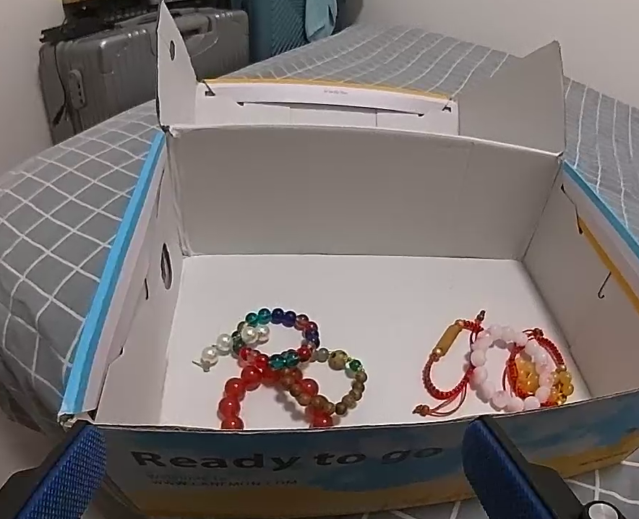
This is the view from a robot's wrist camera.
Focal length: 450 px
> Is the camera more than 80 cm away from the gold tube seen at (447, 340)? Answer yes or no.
no
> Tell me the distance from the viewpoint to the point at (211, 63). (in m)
0.909 m
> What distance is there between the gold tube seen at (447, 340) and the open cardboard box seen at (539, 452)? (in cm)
14.0 cm
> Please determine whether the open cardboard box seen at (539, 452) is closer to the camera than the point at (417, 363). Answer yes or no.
yes
